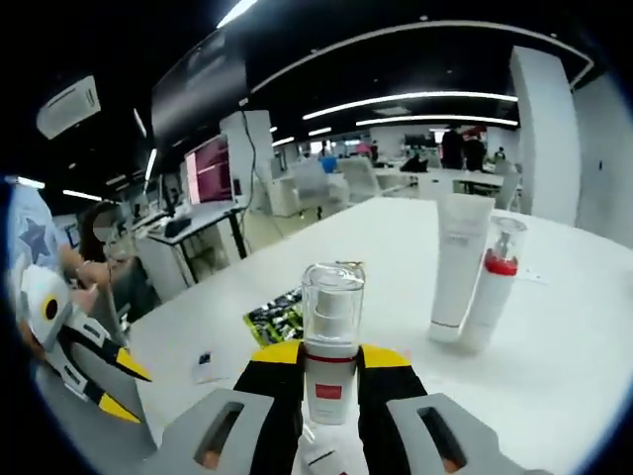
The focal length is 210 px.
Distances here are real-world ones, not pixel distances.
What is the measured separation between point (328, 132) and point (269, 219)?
2.826m

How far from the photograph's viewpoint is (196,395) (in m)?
0.176

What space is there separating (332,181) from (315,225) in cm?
200.8

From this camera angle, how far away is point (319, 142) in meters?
4.792

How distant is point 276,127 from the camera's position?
4378 mm

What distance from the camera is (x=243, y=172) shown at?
13.021 ft

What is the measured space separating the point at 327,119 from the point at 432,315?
545.8cm

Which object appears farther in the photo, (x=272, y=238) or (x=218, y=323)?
(x=272, y=238)

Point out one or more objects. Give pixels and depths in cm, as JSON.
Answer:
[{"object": "red-collared white pump bottle", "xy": [489, 288], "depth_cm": 16.3}, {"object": "white squeeze tube", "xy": [455, 264], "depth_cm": 18.4}, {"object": "red label", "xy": [328, 392], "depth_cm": 10.2}]

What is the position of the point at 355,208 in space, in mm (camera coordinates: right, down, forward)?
(113, -173, 902)

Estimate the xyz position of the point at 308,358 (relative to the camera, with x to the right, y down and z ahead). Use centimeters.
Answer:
(-1.1, 5.6, 9.5)

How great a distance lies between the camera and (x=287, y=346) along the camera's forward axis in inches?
3.68

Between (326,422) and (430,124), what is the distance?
17.435 ft

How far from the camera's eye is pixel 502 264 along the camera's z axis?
0.150 metres

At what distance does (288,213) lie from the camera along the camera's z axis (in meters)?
3.459

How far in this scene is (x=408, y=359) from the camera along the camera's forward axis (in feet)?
0.708

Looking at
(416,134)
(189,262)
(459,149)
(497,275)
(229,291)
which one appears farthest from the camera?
(416,134)

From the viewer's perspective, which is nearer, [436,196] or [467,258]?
[467,258]
